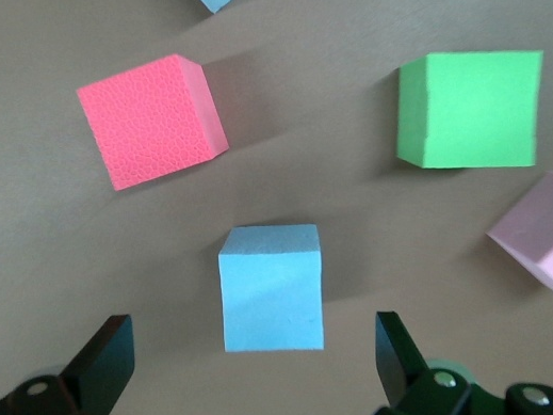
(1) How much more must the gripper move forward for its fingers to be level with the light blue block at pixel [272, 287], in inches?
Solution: 2.9 inches
